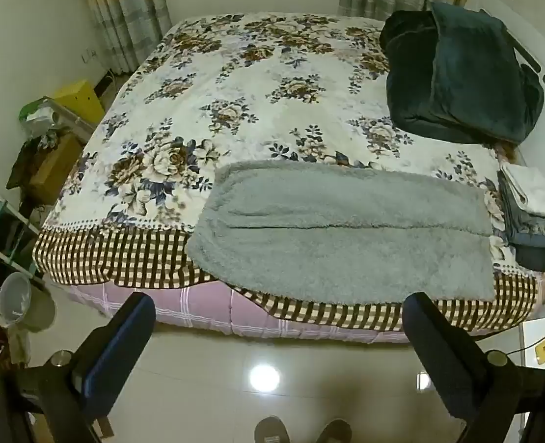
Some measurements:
the bed @ (255, 88) range from camera: 1.079m
the point at (360, 348) range from camera: 1.015m
the point at (335, 197) range from camera: 0.810m
the point at (363, 10) range from camera: 1.473m
the point at (64, 117) range from camera: 1.320m
